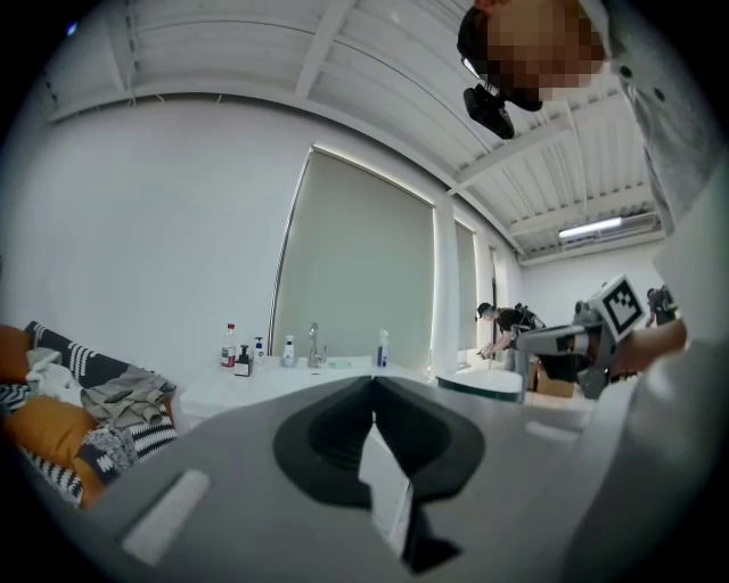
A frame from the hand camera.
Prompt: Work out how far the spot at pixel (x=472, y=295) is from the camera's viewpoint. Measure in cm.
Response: I'd say 219.9 cm.

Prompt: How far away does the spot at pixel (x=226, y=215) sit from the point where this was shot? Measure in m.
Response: The camera is 0.783 m from the spot at pixel (x=226, y=215).

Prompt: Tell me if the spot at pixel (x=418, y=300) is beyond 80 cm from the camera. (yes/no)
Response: Yes.

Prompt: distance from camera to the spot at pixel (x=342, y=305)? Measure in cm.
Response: Approximately 125.1 cm.

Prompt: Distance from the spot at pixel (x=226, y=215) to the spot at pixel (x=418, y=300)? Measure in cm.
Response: Looks like 166.6 cm.

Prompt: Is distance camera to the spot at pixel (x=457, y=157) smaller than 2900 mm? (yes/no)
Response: Yes.

